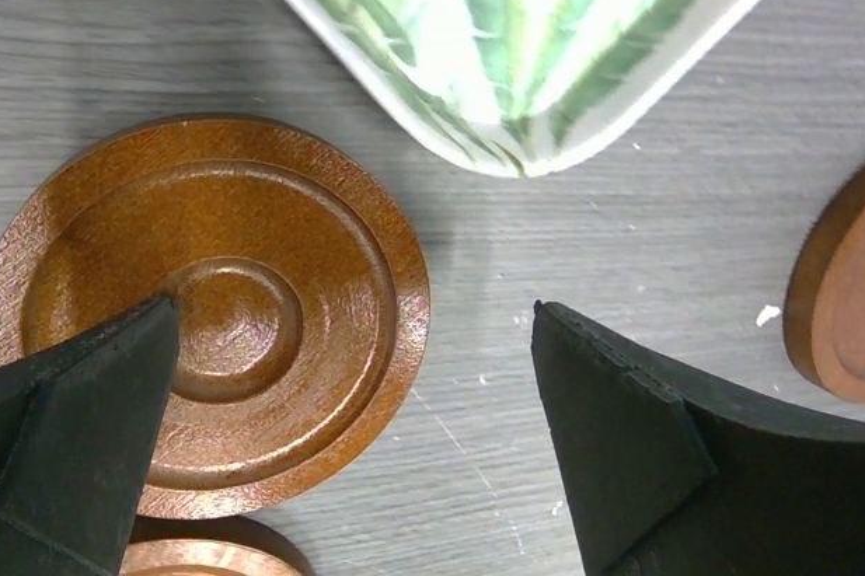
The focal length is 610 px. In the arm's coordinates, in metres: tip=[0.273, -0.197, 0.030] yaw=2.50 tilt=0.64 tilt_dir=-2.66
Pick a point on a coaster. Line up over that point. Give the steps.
Coaster: pixel (216, 210)
Spot straight below the gripper: (340, 298)
Offset right in the image ≈ -0.029 m
Offset up in the image ≈ 0.026 m
Image right, in the arm's axes = (cos(yaw), sin(yaw)) = (cos(2.50), sin(2.50)) = (-0.801, 0.598)
Image up, in the arm's axes = (-sin(yaw), cos(yaw)) = (-0.598, -0.801)
Move = offset right × image right + offset up × image up = -0.029 × (-0.801, 0.598) + 0.026 × (-0.598, -0.801) = (0.008, -0.038) m
New position = tip + move = (0.273, -0.197) + (0.008, -0.038) = (0.281, -0.235) m
Length of the move = √(0.008² + (-0.038)²) = 0.039 m
Lined up already (within 0.02 m)? 0.039 ≥ 0.02, so no
